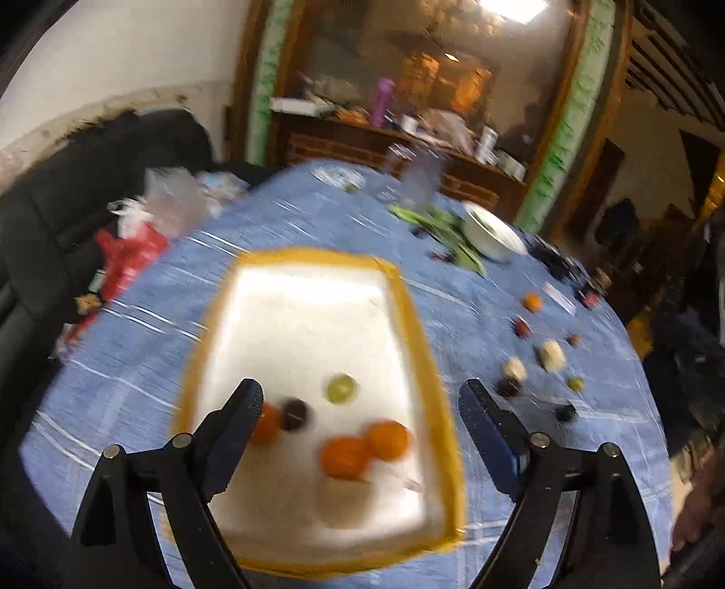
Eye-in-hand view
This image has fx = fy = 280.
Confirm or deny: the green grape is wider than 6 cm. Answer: No.
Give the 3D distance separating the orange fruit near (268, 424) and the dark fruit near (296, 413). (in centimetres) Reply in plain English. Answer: My estimate is 2.5 cm.
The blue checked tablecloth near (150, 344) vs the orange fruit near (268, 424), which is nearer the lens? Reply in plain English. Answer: The orange fruit sits closer.
